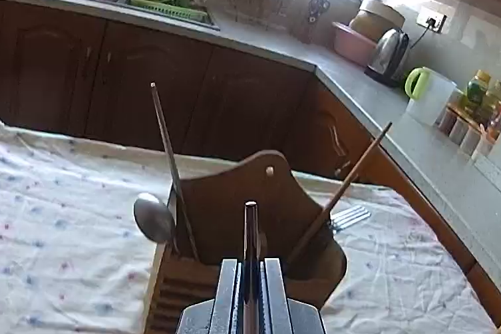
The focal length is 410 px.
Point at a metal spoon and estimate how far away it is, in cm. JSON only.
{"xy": [156, 223], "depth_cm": 25.2}
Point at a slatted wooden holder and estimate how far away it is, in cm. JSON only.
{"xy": [215, 199], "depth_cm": 33.7}
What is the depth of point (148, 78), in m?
1.293
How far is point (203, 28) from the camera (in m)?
1.267
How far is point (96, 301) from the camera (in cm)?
35.8
